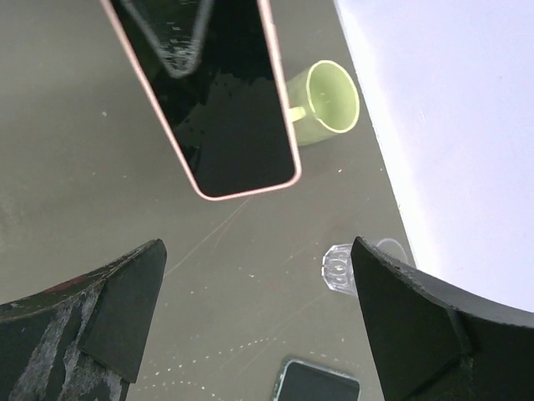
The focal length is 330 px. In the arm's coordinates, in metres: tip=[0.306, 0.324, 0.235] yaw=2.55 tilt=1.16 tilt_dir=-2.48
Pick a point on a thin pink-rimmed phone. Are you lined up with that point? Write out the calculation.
Thin pink-rimmed phone: pixel (221, 108)
Going straight down, the gripper lands at: (131, 256)
Error right in the image ≈ -0.005 m, ignoring height (the point only appears right of the landing spot because of the viewpoint)
Error up in the image ≈ 0.080 m
Image right, in the arm's axes = (cos(yaw), sin(yaw)) = (cos(2.55), sin(2.55)) = (-0.830, 0.558)
Image up, in the arm's axes = (-sin(yaw), cos(yaw)) = (-0.558, -0.830)
Move = error right × image right + error up × image up = -0.005 × (-0.830, 0.558) + 0.080 × (-0.558, -0.830) = (-0.040, -0.069) m
Target = tip + move = (0.306, 0.324) + (-0.040, -0.069) = (0.266, 0.255) m
Length of the move = √((-0.040)² + (-0.069)²) = 0.080 m
Lined up (within 0.02 m)? 0.080 ≥ 0.02, so no
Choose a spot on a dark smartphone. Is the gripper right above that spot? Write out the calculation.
Dark smartphone: pixel (304, 382)
Going straight down, the gripper lands at: (131, 256)
Error right in the image ≈ 0.220 m
Error up in the image ≈ -0.154 m
Image right, in the arm's axes = (cos(yaw), sin(yaw)) = (cos(2.55), sin(2.55)) = (-0.830, 0.558)
Image up, in the arm's axes = (-sin(yaw), cos(yaw)) = (-0.558, -0.830)
Move = error right × image right + error up × image up = 0.220 × (-0.830, 0.558) + (-0.154) × (-0.558, -0.830) = (-0.097, 0.251) m
Target = tip + move = (0.306, 0.324) + (-0.097, 0.251) = (0.209, 0.575) m
Length of the move = √((-0.097)² + 0.251²) = 0.269 m
Lined up (within 0.02 m)? 0.269 ≥ 0.02, so no
